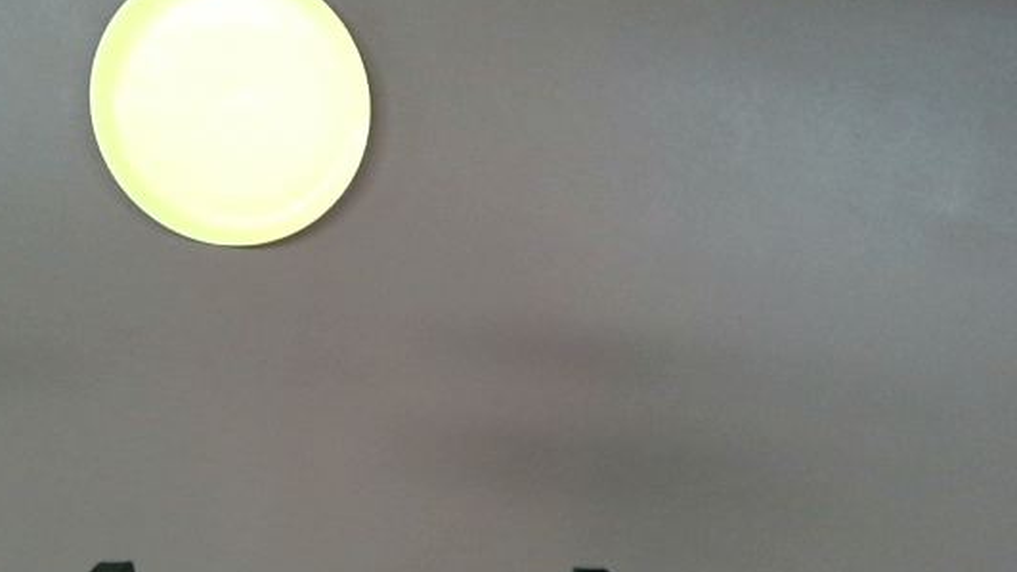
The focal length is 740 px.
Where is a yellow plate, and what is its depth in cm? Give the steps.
Position in the image: (228, 79)
Opposite edges: (90, 102), (369, 102)
Size in the image = 369 - 90 = 279 px
Real size ~ 18.4 cm
Distance from the camera = focal length * real size / size in the image = 740 * 18.4 / 279 = 48.8 cm
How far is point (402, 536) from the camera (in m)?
0.589
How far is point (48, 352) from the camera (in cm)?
53.8
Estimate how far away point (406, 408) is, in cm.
56.6
